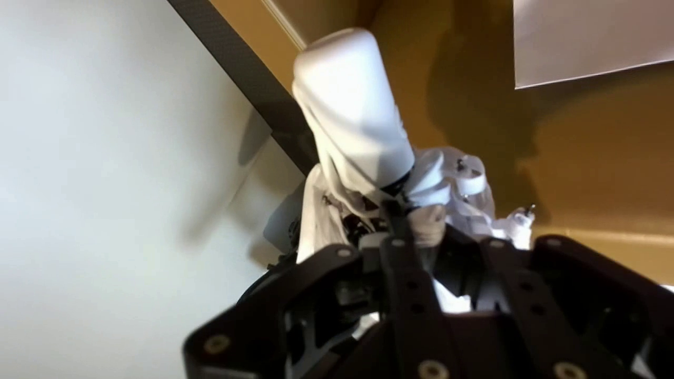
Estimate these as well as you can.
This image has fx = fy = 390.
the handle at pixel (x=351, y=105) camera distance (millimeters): 155
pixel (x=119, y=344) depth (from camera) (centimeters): 179.2
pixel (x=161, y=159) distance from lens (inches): 67.3
